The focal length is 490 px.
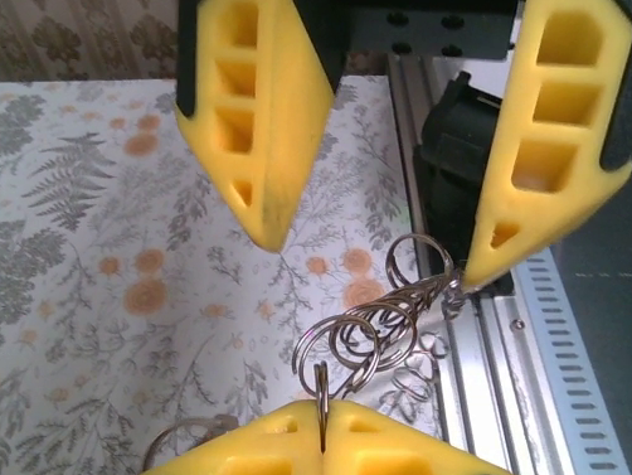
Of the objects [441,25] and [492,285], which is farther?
[492,285]

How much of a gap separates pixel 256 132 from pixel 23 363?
0.404 meters

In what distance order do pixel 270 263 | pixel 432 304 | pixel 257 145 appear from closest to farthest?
pixel 257 145, pixel 432 304, pixel 270 263

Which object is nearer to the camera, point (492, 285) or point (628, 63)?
point (628, 63)

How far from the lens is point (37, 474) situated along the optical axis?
357mm

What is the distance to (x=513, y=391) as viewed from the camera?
0.392 meters

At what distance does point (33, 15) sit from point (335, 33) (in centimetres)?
69.5

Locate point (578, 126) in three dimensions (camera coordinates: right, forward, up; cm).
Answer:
(5.3, 9.9, 2.2)

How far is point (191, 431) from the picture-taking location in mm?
376

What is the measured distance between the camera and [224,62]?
11.3cm

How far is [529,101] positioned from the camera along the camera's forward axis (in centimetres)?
9.5

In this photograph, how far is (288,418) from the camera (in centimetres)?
8.2

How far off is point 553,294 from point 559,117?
39.2 cm

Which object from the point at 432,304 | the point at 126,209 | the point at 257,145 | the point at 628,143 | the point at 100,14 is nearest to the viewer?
the point at 628,143

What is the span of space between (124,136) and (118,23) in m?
0.194

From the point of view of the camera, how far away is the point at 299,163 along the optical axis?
13.5 centimetres

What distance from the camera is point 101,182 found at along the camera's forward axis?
21.59 inches

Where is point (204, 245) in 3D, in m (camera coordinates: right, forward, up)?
(-0.112, 0.490, -0.008)

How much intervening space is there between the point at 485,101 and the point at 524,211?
314 mm

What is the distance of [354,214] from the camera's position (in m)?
0.511

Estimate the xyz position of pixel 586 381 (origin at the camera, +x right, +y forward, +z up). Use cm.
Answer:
(22.0, 39.6, -11.7)

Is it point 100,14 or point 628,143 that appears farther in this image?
point 100,14

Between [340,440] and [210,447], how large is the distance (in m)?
0.019
